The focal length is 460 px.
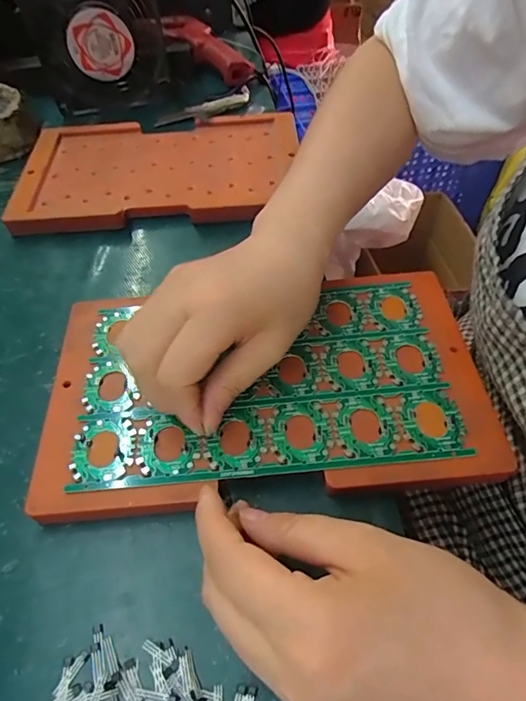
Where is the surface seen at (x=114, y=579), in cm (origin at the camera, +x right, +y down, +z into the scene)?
(-7.0, 10.8, 21.6)

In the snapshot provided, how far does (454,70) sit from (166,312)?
23.2 cm

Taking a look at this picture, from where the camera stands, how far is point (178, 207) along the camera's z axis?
37.1 centimetres

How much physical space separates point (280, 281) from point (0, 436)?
0.18m

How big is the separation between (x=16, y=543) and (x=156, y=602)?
3.07 inches

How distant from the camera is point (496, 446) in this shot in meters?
0.23

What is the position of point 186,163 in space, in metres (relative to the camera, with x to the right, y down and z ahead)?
(-0.068, -0.164, 0.404)

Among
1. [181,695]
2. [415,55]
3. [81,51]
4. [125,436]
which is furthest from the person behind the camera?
[81,51]

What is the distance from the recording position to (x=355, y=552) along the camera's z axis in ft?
0.56

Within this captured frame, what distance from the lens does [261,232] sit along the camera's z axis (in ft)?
0.86

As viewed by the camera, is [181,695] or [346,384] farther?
[346,384]

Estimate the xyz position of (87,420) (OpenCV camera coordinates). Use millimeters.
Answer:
(-95, 38, 249)

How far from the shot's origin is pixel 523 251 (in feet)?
0.69

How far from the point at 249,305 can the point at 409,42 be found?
22.3 centimetres

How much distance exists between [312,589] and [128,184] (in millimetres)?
346

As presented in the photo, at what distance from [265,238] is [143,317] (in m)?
0.08

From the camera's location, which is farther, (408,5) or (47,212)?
(47,212)

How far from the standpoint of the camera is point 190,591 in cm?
21.1

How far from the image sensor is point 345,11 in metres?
1.79

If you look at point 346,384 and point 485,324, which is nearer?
point 485,324

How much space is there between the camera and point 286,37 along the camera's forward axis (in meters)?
1.26

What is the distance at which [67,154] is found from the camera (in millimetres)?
416

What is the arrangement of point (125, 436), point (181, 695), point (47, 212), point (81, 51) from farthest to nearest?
point (81, 51), point (47, 212), point (125, 436), point (181, 695)
